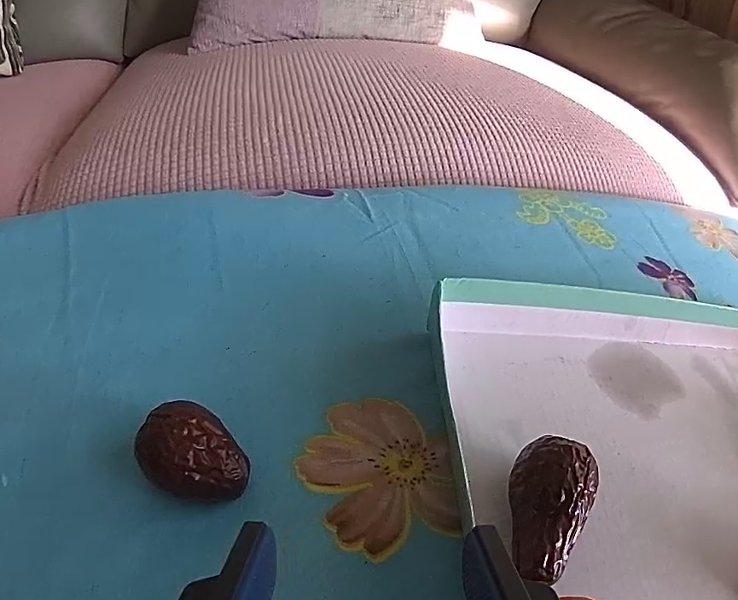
Weighing the tray located at (629, 299) against the brown fruit located at (191, 451) for camera distance, the nearer is the brown fruit.
Judging by eye, the wrinkled dark fruit located at (552, 505) is 161 millimetres from the camera.
Of the point at (456, 284) and the point at (681, 84), the one with the larger depth is the point at (681, 84).
Between the wrinkled dark fruit located at (552, 505) and the tray located at (629, 299), the distance is 141 millimetres.
The image puts the point at (503, 422) at a depth of 217 millimetres.
The image puts the point at (28, 389) at a depth of 204 millimetres.
